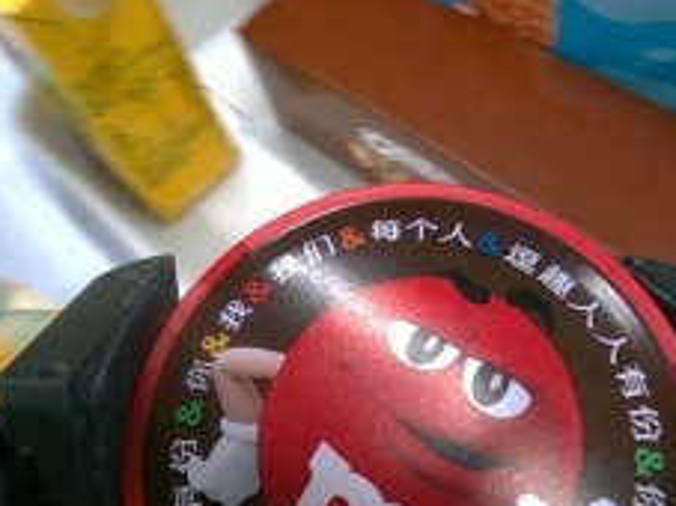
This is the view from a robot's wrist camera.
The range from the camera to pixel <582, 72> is 18.9 cm.
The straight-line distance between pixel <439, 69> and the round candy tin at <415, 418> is 15.3 cm.
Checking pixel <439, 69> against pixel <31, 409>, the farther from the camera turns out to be pixel <439, 69>.
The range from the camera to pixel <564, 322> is 7.0 cm.
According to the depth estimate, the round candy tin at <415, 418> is 6.9 cm from the camera.
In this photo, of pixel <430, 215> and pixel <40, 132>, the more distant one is pixel <40, 132>.
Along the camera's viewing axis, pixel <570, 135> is 17.9 cm out.
